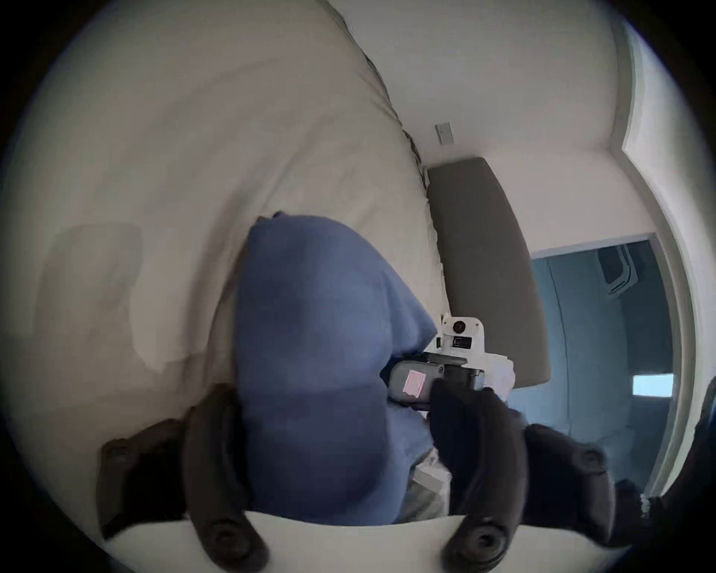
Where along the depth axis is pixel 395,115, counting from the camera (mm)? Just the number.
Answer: 894
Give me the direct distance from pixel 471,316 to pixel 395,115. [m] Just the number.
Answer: 1.124
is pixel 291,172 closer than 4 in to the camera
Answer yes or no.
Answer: No
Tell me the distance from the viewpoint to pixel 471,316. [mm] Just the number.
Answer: 926
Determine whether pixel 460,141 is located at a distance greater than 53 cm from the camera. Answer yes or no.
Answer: Yes
